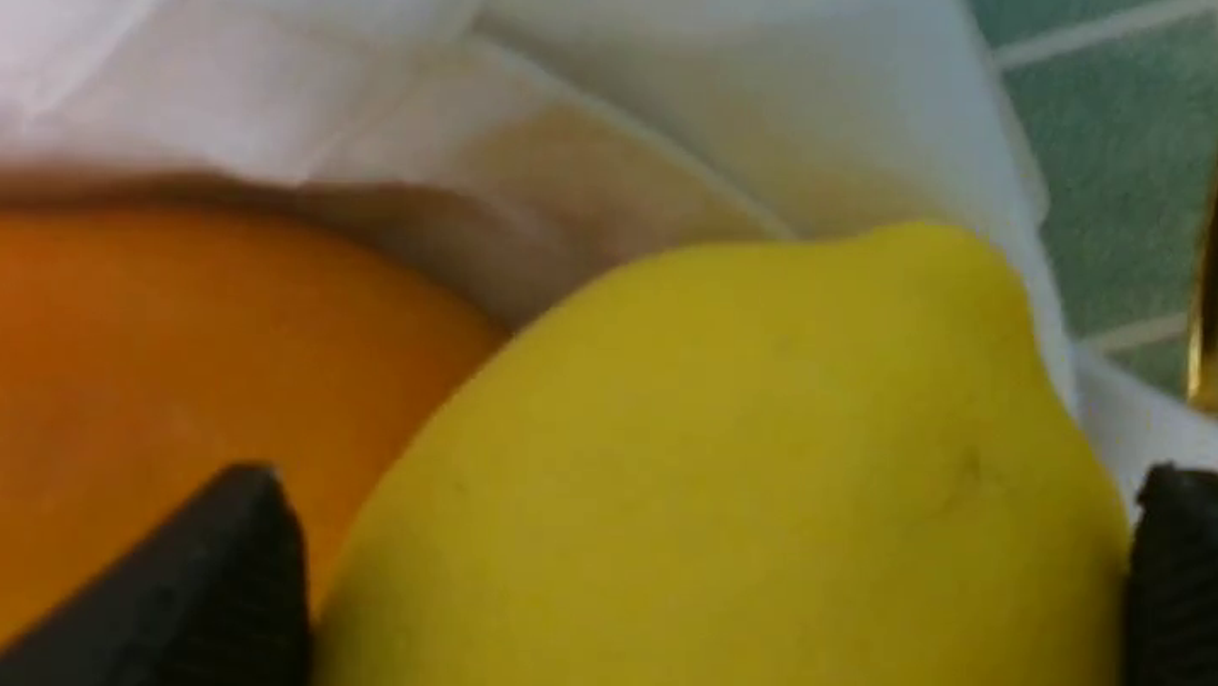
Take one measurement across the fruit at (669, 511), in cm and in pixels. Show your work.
Physical size ≈ 5.8 cm
Endpoints: (365, 511), (1121, 511)
Apparent size = 1121 - 365 = 756 px
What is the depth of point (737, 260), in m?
0.122
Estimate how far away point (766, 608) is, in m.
0.101
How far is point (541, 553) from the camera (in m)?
0.105
